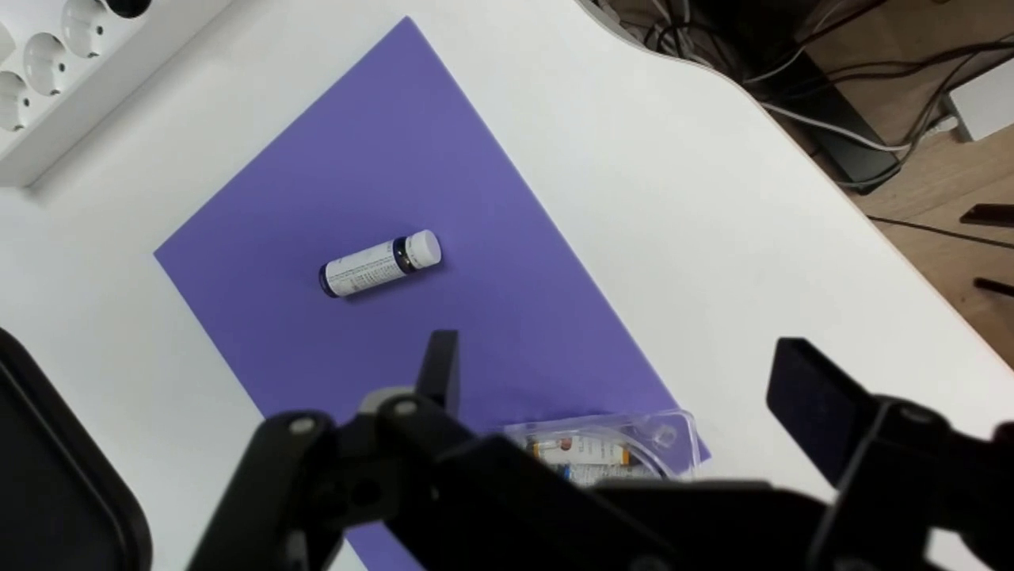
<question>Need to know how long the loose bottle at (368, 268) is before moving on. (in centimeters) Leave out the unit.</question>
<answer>8.1</answer>
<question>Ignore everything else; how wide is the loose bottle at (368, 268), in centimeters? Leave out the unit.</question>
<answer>2.5</answer>
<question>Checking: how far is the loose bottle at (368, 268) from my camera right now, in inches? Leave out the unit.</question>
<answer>14.3</answer>
